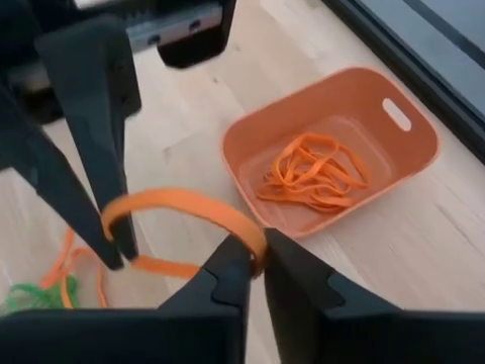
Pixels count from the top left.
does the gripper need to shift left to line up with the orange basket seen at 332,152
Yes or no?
No
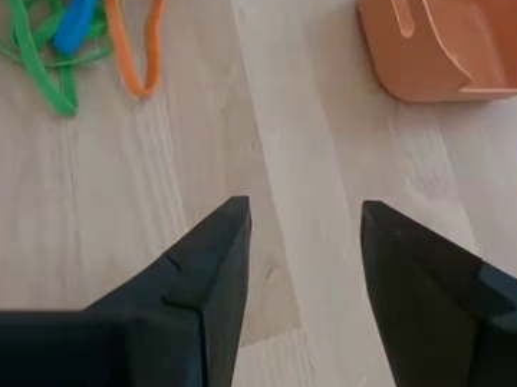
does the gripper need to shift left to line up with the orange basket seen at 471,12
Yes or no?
No
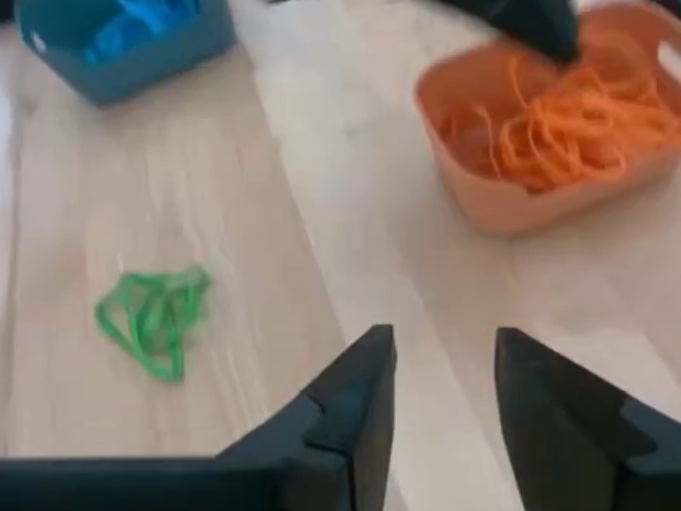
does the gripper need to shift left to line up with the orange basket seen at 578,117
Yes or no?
No
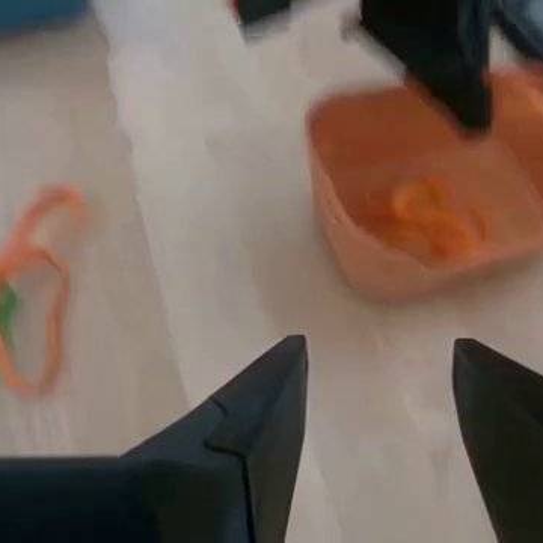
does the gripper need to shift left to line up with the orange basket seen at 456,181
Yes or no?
No
